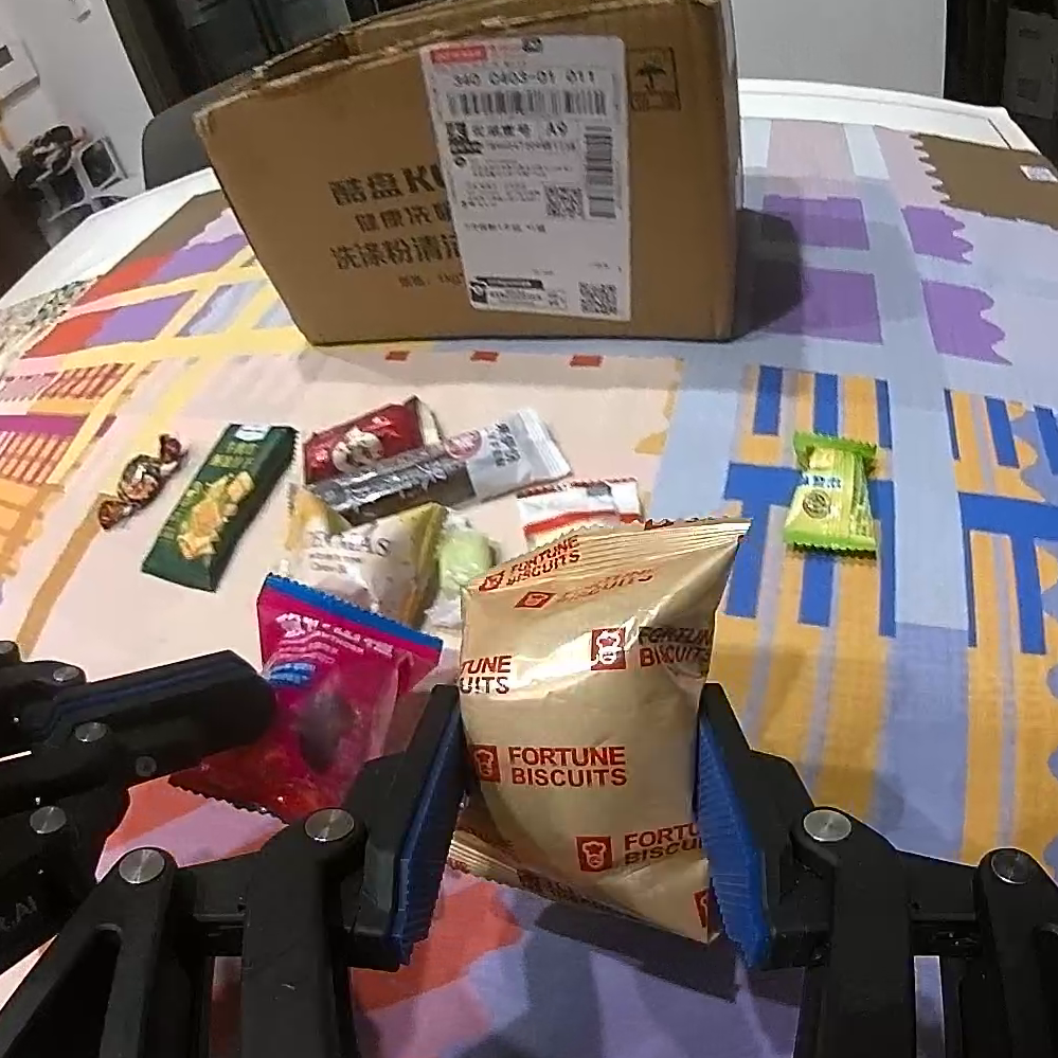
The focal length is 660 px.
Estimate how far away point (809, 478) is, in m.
0.21
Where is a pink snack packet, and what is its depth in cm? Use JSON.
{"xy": [339, 669], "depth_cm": 16.8}
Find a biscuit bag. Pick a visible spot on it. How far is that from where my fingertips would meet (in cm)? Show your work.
Where the fingertips would meet: pixel (581, 706), depth ≈ 12.9 cm
Biscuit bag: pixel (586, 650), depth ≈ 10.3 cm
Ahead = object depth - fingertip depth = 10.3 - 12.9 = -2.6 cm
Right of the fingertips ≈ 0.1 cm
Down from the fingertips ≈ -1.7 cm
Straight-line distance = √(ahead² + right² + down²) = √((-2.6)² + 0.1² + (-1.7)²) = 3.1 cm
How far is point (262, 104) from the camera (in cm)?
21.0
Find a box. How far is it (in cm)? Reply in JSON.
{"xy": [515, 158], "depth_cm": 22.0}
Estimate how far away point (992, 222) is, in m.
0.32
